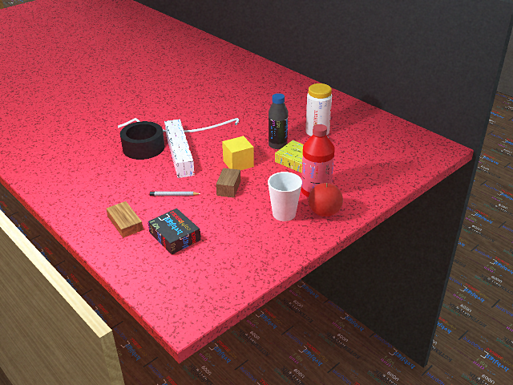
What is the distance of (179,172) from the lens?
1.397m

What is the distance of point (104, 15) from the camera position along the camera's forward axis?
2273 millimetres

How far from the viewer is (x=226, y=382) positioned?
1.959 metres

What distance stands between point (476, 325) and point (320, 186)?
119.9 centimetres

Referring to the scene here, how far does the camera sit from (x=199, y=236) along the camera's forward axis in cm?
121.8

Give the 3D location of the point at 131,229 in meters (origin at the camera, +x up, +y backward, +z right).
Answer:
(-0.077, -1.237, -0.258)

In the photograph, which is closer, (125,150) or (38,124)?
(125,150)

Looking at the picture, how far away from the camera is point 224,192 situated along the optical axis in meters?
1.338

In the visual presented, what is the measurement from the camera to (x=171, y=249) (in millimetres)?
1185

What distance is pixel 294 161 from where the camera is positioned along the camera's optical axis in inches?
55.63

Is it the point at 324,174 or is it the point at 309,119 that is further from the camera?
the point at 309,119

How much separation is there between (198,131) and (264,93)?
0.277 m

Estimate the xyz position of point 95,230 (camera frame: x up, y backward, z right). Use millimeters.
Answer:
(-80, -1256, -338)

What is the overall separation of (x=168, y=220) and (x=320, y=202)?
1.037ft

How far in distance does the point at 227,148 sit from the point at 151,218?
0.838 feet

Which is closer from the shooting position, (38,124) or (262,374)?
(38,124)

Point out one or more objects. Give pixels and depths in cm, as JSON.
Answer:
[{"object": "pen", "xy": [173, 193], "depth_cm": 134.4}]

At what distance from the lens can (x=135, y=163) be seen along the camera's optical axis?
1.460 m
